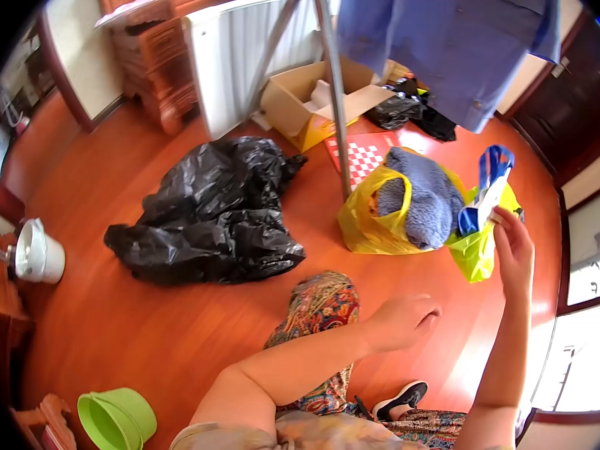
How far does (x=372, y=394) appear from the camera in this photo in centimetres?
62.3

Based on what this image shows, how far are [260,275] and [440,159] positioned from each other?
3.650 ft

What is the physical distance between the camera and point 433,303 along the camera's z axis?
263 mm

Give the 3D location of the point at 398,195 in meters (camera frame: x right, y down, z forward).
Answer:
(0.247, -0.077, 0.541)

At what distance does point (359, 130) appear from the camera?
1043 mm

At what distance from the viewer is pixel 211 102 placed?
0.71 metres

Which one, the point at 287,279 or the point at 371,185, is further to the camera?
the point at 287,279

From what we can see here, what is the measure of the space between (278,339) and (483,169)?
574mm

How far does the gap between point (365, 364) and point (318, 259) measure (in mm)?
416

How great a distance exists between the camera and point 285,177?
75.2 centimetres

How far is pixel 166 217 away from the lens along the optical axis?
690 millimetres

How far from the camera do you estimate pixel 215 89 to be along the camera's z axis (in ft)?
2.24

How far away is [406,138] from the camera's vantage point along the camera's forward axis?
107.1 cm

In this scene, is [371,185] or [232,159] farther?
[232,159]

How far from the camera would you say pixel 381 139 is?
3.443 ft

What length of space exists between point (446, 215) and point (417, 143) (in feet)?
2.42

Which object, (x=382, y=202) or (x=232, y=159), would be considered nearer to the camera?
(x=382, y=202)

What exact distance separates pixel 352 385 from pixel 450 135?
1.45 metres

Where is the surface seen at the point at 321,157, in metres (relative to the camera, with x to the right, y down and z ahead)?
(0.089, -0.284, 0.946)

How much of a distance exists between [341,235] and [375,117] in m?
0.67

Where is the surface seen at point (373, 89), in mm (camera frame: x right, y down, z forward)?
(302, -585, 826)
